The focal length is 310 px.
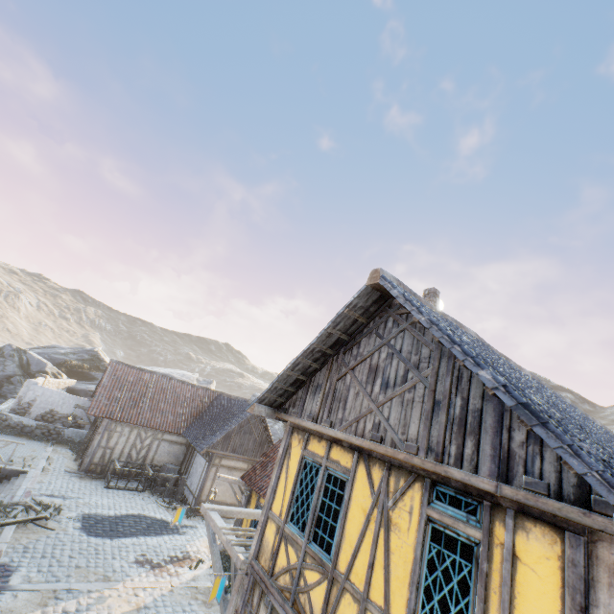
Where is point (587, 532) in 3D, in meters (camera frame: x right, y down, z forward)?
(2.71, 2.18, 2.97)

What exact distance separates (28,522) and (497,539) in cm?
1481

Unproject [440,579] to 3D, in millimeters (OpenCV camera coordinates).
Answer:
(1625, 3315, 3729)

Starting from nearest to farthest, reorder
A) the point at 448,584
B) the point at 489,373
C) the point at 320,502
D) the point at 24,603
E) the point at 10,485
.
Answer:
the point at 489,373 → the point at 448,584 → the point at 320,502 → the point at 24,603 → the point at 10,485

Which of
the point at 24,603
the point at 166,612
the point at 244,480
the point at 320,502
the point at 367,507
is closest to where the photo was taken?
the point at 367,507

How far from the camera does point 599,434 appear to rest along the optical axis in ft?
19.8

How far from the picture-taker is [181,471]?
19.2 m

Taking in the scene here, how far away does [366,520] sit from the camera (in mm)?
4805

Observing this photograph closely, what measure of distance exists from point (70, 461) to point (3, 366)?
641 inches

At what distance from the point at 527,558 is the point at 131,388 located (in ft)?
70.5

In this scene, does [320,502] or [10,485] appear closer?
[320,502]

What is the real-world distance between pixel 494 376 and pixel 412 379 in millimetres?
1679

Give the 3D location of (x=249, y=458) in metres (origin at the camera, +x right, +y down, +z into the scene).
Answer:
(-3.28, 8.69, 17.66)

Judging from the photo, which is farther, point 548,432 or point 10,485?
point 10,485

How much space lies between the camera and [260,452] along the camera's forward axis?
18094mm

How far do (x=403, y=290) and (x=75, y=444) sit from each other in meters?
24.5

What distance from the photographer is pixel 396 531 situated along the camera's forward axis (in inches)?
173

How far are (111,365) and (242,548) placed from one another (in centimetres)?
1715

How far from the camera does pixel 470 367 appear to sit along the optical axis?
3.56 metres

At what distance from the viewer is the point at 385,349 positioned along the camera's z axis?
18.6ft

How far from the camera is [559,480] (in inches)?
121

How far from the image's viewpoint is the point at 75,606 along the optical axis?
7973 mm
